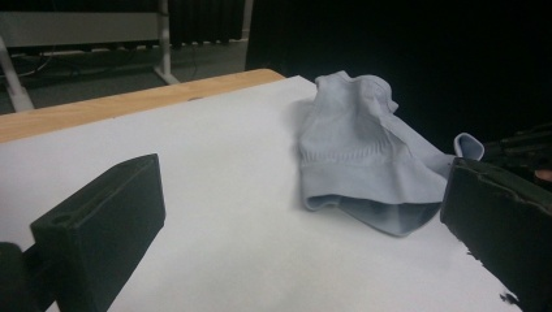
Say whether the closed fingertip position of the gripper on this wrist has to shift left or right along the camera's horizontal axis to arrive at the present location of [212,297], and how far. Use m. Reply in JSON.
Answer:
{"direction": "left", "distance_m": 0.062}

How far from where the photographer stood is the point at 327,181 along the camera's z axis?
0.333 meters

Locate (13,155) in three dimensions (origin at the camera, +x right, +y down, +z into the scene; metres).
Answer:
(-0.284, -0.001, 0.305)

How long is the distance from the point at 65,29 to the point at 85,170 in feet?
4.831

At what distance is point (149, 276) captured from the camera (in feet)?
0.766

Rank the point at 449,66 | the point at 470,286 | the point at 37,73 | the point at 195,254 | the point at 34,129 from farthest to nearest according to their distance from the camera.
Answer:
the point at 37,73 > the point at 449,66 > the point at 34,129 > the point at 470,286 > the point at 195,254

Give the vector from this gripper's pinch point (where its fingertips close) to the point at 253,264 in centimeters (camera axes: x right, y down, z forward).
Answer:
(-3.1, 9.4, 14.9)

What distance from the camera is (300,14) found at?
3.893 ft

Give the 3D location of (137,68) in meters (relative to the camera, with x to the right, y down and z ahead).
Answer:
(-0.900, -0.576, 1.837)

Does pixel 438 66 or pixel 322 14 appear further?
pixel 322 14

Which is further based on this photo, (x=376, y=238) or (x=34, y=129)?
(x=34, y=129)

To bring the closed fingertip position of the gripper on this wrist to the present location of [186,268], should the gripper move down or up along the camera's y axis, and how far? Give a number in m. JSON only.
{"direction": "down", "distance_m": 0.092}

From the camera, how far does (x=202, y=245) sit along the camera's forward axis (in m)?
0.266

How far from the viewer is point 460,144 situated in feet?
1.184

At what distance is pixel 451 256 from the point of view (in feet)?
1.038

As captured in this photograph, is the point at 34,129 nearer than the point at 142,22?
Yes

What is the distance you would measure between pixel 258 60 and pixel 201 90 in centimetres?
111.0

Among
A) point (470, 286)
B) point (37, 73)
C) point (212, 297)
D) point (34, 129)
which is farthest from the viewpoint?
point (37, 73)

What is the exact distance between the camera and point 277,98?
53.9 cm

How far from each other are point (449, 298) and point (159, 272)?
0.276 metres

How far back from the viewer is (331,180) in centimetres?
33.2

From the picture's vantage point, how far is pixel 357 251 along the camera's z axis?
29.7cm

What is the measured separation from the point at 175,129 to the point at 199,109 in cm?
6.8

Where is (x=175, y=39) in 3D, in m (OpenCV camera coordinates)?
(-0.782, -0.915, 2.204)

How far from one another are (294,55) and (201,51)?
50.53 inches

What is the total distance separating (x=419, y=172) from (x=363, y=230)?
0.092m

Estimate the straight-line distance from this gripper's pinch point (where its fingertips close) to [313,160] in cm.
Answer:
27.1
